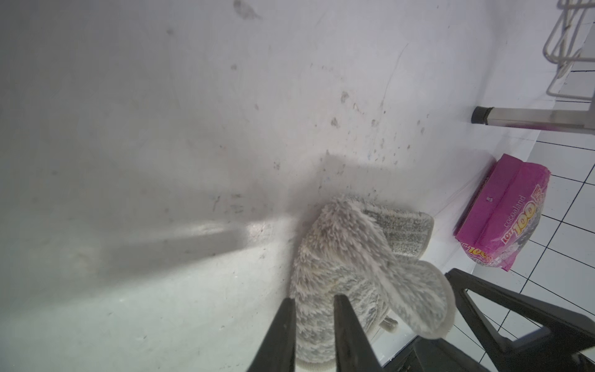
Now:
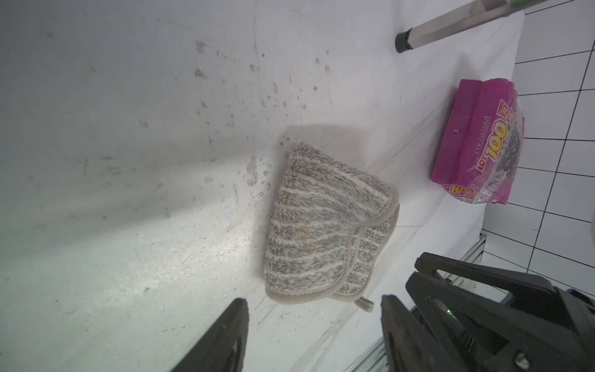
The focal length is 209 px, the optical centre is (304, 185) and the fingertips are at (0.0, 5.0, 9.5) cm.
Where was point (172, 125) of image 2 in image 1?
[298, 168]
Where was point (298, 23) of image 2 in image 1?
[418, 87]
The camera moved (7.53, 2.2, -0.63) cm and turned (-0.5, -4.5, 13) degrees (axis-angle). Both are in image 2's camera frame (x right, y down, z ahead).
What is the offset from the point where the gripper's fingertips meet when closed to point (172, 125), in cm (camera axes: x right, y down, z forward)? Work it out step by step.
Match in image 1: (298, 168)
Lens distortion: small
With the camera's turn undone = (298, 168) rotated by (0.5, 4.5, -13) degrees = (310, 166)
Shift in x = 310 - 172 = 138 px
Pixels from centre = 310 - 304 = 6 px
Depth = (focal length * move right - pixels from centre * move ahead) / shift = (209 * 7.53 - 6 * (-0.63)) / 138 = (1573.77 - (-3.78)) / 138 = 1577.55 / 138 = 11.4 cm
Right of the camera: about -7.2 cm
Down from the camera: about -3.1 cm
From the fingertips = (right, down, depth) - fingertips = (-7.2, -3.1, 11.4) - (0.0, 5.0, 9.5) = (-7.2, -8.1, 1.9) cm
Between the fingers? no
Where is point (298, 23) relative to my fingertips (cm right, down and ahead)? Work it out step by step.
Match in image 1: (418, 87)
Lens distortion: small
With the camera's turn undone = (418, 87) rotated by (0.5, 4.5, -13) degrees = (414, 54)
Shift in x = 414 - 298 = 116 px
Pixels from centre = 414 - 304 = 110 px
Depth = (focal length * move right - pixels from centre * move ahead) / shift = (209 * 7.53 - 110 * (-0.63)) / 116 = (1573.77 - (-69.3)) / 116 = 1643.07 / 116 = 14.2 cm
Right of the camera: about -0.4 cm
Down from the camera: about -10.4 cm
From the fingertips = (right, down, depth) - fingertips = (-0.4, -10.4, 14.2) - (0.0, 5.0, 9.5) = (-0.4, -15.4, 4.7) cm
Between the fingers? no
